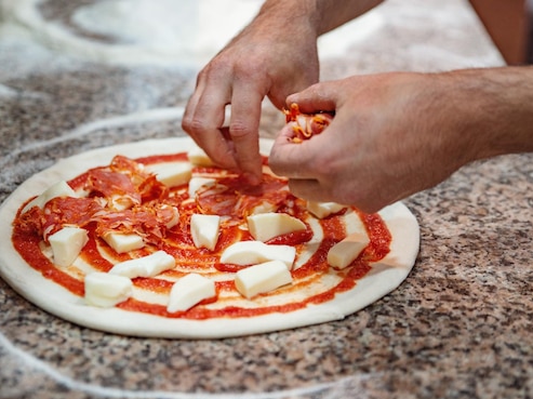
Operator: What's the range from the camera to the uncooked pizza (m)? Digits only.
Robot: 0.822
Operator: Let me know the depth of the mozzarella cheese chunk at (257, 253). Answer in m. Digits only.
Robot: 0.789
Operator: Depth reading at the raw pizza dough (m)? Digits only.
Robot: 0.732
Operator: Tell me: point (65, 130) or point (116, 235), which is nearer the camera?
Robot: point (116, 235)
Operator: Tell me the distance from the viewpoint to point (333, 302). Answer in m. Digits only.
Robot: 0.762
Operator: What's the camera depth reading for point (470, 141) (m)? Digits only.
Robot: 0.733
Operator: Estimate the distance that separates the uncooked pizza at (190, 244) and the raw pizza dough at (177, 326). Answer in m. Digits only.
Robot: 0.103
